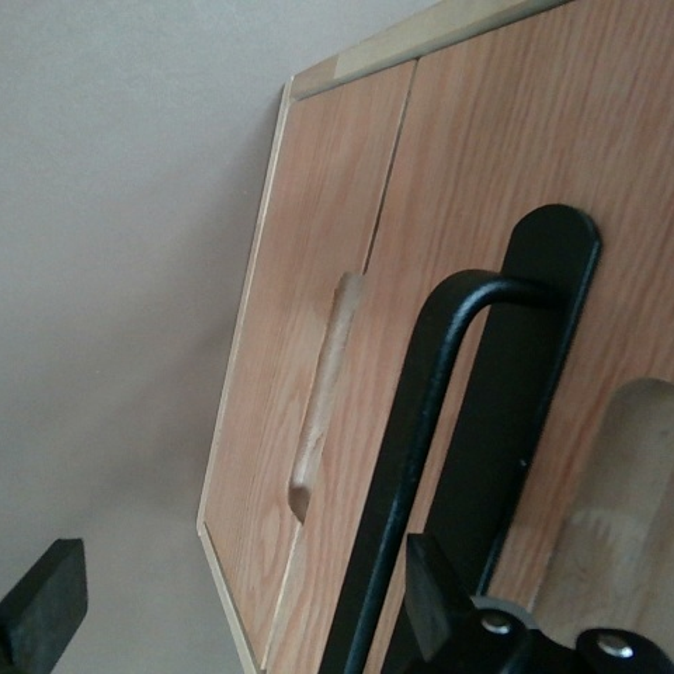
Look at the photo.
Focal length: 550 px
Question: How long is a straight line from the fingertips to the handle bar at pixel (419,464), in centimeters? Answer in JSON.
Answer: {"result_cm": 6.2}

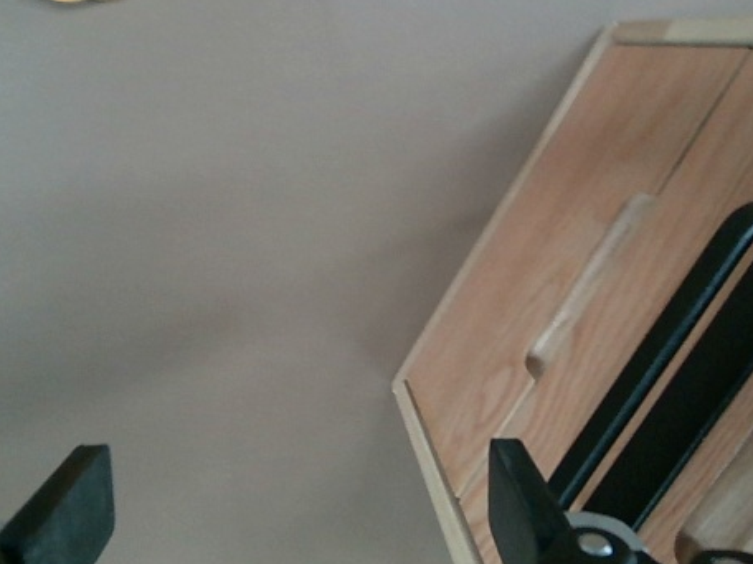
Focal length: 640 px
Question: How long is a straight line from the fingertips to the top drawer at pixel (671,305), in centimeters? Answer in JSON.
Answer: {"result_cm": 16.9}

